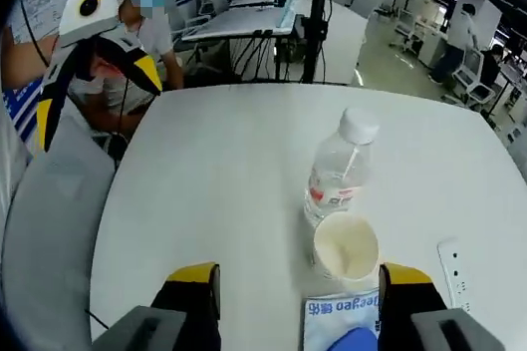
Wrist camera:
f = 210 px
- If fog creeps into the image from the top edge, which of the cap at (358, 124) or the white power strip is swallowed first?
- the cap
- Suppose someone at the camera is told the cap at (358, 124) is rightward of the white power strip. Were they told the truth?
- no
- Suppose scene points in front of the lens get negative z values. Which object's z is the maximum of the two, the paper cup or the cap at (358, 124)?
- the cap
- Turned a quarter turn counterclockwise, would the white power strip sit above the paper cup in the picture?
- yes
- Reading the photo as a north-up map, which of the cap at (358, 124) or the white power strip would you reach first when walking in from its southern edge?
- the white power strip
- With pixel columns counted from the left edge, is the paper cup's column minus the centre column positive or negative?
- positive
